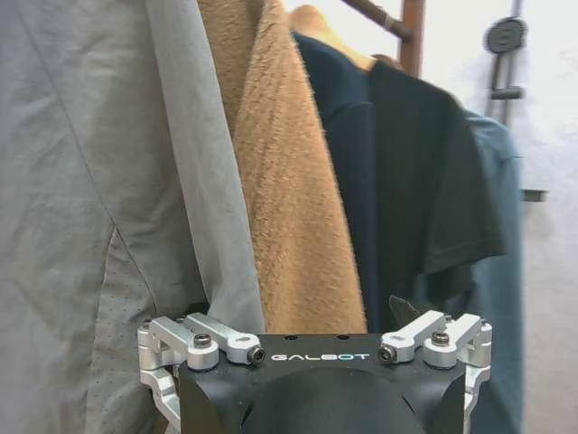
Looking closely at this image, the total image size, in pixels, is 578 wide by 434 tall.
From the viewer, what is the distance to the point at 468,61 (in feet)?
3.436

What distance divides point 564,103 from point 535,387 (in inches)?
30.51

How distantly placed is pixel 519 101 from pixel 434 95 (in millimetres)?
854

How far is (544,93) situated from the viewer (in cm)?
93.2

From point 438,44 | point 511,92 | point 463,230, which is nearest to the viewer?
point 463,230

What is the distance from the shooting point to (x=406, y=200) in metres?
0.308

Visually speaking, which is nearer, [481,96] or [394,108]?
[394,108]

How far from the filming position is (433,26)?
107.9 centimetres

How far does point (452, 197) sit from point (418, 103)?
0.087 m

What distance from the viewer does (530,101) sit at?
0.952 metres

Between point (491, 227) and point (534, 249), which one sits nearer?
point (491, 227)

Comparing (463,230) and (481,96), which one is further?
(481,96)

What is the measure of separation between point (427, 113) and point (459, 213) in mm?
92

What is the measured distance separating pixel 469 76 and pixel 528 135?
245mm

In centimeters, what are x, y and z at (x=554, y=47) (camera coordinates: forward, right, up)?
(90.9, 67.6, 44.6)

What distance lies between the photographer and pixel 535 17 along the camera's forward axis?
3.048 ft

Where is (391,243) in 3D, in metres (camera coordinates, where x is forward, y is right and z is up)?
(0.309, 0.087, -0.019)

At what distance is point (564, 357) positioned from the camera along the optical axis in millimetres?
930

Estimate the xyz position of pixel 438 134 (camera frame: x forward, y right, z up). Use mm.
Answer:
(310, 129, 76)

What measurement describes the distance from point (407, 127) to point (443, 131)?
3.1 cm

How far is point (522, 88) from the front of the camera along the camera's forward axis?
955 mm

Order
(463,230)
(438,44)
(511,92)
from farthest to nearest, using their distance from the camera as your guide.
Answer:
(438,44)
(511,92)
(463,230)

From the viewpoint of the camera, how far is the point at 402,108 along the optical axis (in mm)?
313
